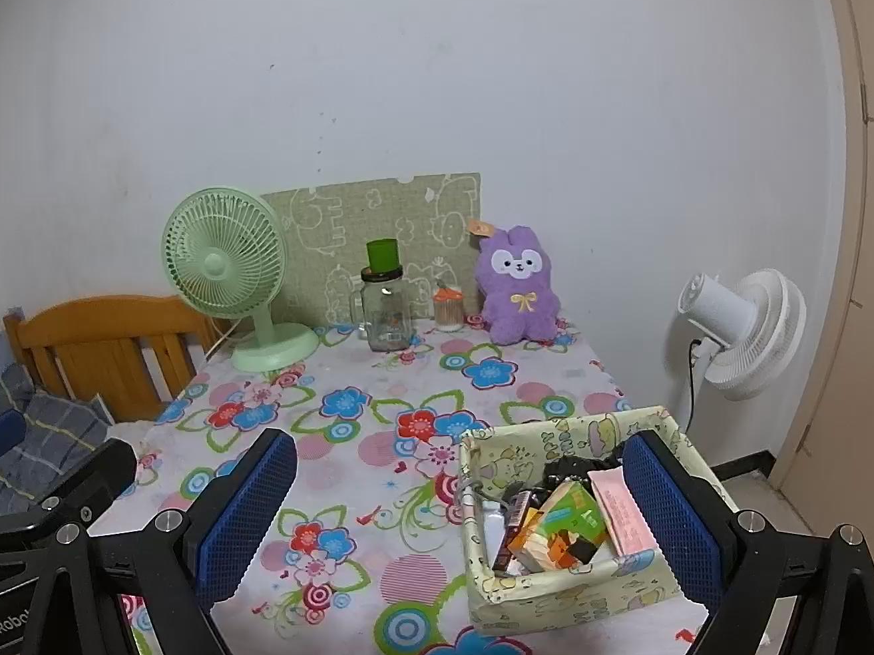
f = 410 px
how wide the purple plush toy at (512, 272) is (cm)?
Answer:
about 11.7 centimeters
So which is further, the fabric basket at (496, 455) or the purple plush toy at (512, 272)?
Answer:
the purple plush toy
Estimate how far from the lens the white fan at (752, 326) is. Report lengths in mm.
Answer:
about 659 millimeters
